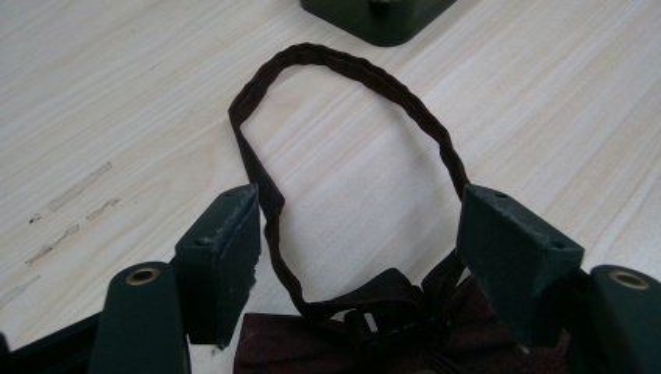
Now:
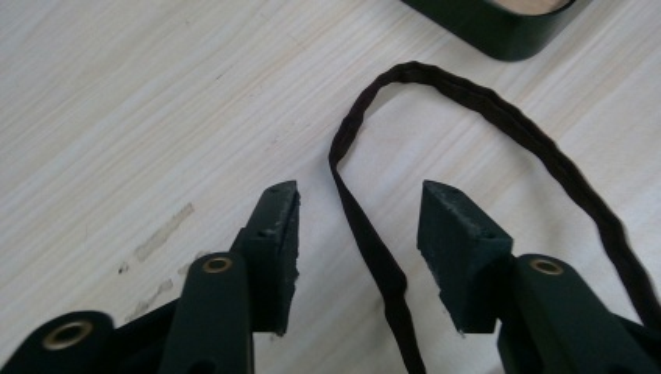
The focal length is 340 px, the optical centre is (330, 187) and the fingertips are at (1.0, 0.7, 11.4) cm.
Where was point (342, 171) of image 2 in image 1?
[245, 129]
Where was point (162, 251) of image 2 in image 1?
[76, 202]
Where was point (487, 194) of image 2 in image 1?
[362, 138]
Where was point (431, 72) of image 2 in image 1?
[320, 51]
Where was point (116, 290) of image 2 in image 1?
[23, 237]
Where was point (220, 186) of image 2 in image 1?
[139, 147]
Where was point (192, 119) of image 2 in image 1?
[124, 99]
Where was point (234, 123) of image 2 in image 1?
[159, 100]
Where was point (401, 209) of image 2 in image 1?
[290, 154]
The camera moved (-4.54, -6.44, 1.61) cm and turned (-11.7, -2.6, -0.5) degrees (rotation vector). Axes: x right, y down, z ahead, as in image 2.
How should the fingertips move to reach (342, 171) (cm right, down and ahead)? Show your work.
Same point in image 1: (245, 129)
Lens distortion: small
Corrected for the turn = (245, 129) rotated by (11.7, 2.6, 0.5) degrees = (258, 54)
Disparity in y = 54 - 171 = -117 px
Pixels from centre = 54 - 187 = -133 px
Depth = (focal length * move down - pixels from centre * move ahead) / disparity = (340 * (-6.44) - (-133) * 1.61) / (-117) = (-2189.6 - (-214.13)) / (-117) = -1975.47 / (-117) = 16.9 cm
Right of the camera = (x - centre x) * depth / focal length = (342 - 330) * 16.9 / 340 = 0.6 cm
Down from the camera = (y - centre y) * depth / focal length = (171 - 187) * 16.9 / 340 = -0.8 cm
Offset = (right, down, depth) - fingertips = (0.6, -0.8, 16.9) - (1.0, 0.7, 11.4) = (-0.4, -1.5, 5.5) cm
Between the fingers? no
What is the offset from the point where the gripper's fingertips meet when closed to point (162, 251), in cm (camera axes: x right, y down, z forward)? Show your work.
Same point in image 1: (76, 202)
Lens distortion: small
Corrected for the turn = (76, 202) rotated by (11.7, 2.6, 0.5) degrees = (97, 131)
Disparity in y = 131 - 251 = -120 px
Pixels from centre = 131 - 187 = -56 px
Depth = (focal length * move down - pixels from centre * move ahead) / disparity = (340 * (-6.44) - (-56) * 1.61) / (-120) = (-2189.6 - (-90.16)) / (-120) = -2099.44 / (-120) = 17.5 cm
Right of the camera = (x - centre x) * depth / focal length = (162 - 330) * 17.5 / 340 = -8.6 cm
Down from the camera = (y - centre y) * depth / focal length = (251 - 187) * 17.5 / 340 = 3.3 cm
Offset = (right, down, depth) - fingertips = (-8.6, 3.3, 17.5) - (1.0, 0.7, 11.4) = (-9.6, 2.6, 6.1) cm
Between the fingers? no
